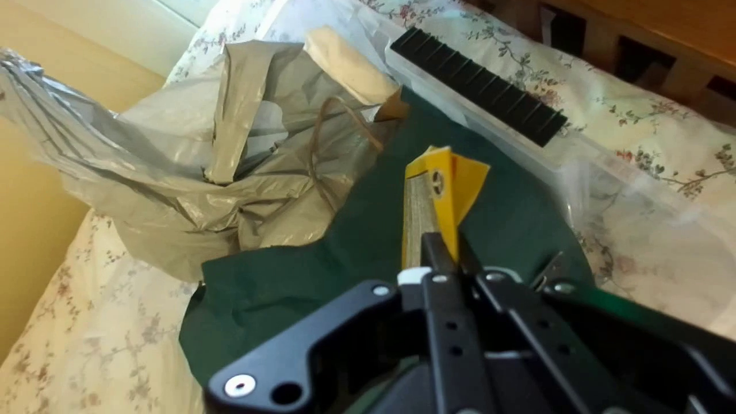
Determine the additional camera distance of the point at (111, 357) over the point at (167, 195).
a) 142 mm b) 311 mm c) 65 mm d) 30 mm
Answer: b)
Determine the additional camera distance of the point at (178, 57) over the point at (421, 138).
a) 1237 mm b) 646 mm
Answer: b)
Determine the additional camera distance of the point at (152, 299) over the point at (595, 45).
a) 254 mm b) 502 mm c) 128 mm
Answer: a)
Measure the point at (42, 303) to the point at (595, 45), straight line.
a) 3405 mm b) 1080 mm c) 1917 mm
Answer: b)
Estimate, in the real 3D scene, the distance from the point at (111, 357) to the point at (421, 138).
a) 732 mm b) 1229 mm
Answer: a)
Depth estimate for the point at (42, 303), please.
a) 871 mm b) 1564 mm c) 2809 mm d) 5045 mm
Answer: a)
